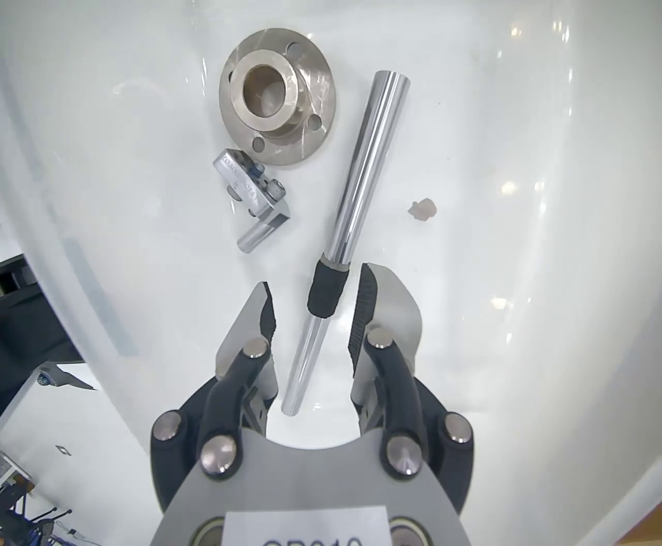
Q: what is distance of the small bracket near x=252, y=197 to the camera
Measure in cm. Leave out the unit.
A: 13.2
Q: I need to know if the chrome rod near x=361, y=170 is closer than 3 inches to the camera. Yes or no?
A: No.
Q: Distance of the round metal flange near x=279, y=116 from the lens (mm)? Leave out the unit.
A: 112
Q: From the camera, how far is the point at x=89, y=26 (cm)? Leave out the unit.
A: 11.7
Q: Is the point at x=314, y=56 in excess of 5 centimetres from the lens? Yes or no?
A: Yes.
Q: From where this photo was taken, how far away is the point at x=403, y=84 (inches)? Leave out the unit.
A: 4.3
